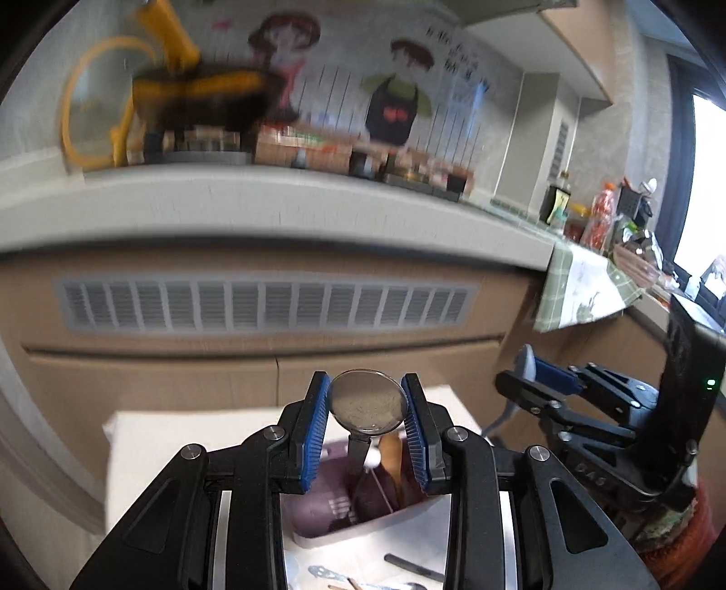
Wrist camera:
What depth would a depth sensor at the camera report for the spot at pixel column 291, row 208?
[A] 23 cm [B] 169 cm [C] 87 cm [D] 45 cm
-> [A] 23 cm
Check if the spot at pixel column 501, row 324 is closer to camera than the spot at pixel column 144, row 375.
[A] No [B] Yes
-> [A] No
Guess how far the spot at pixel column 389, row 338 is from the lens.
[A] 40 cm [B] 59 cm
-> [A] 40 cm
